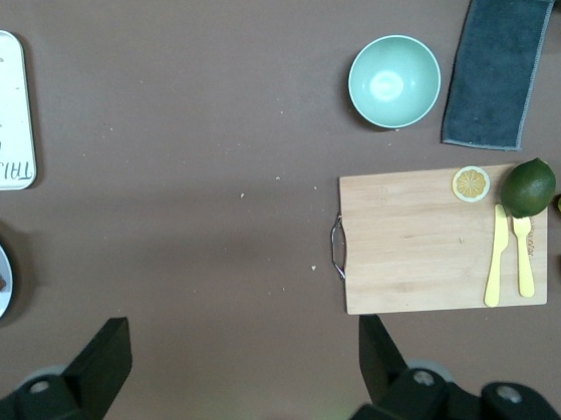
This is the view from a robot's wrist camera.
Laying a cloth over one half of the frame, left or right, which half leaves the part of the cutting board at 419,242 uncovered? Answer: left
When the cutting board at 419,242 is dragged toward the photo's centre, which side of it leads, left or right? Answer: left
